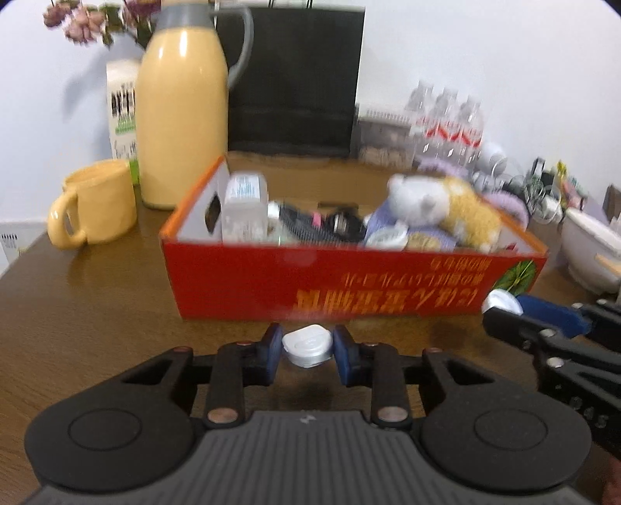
Operator: Compared to the small white rounded case at column 307, row 345, how much farther from the lens is the brown wooden table at column 97, row 310?
Robot: Around 6.3 cm.
Operator: Pick the farther one: point column 197, row 166 or the red cardboard box at column 349, row 283.
Robot: Point column 197, row 166.
Operator: Tell me the distance between the camera and point column 159, row 164.
Robot: Around 33.5 cm.
Operator: nearer the camera? point column 182, row 222 or point column 232, row 488
Robot: Point column 232, row 488.
Operator: What depth does the camera see point column 142, row 383 at?
Robot: Around 7.6 cm.
Operator: Tell me the distance from the viewpoint to point column 118, row 262.
Robot: Around 25.8 cm.
Operator: What distance is point column 202, row 479 from the camera at?
Robot: Around 3.8 cm.
